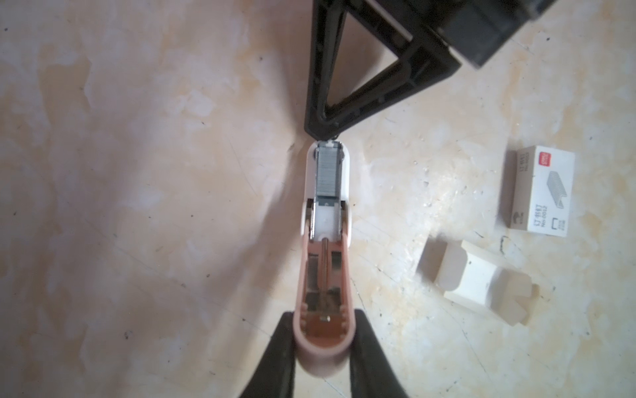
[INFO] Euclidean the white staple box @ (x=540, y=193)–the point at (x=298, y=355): 17.6 cm.
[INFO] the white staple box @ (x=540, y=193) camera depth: 14.9 cm.
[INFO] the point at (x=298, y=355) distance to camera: 7.7 cm.
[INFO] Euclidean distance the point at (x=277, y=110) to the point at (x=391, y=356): 17.4 cm.
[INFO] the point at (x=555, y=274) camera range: 16.6 cm.
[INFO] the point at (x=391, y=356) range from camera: 15.3 cm.
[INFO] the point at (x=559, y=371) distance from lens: 16.5 cm.
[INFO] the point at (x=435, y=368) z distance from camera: 15.6 cm.
